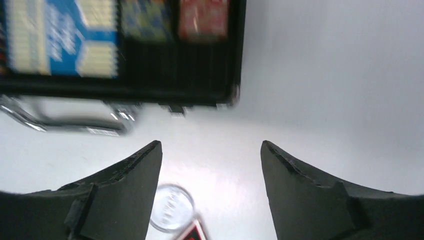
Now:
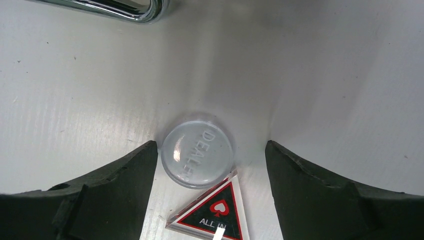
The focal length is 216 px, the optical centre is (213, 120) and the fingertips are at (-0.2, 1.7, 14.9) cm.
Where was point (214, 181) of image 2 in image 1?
[184, 226]
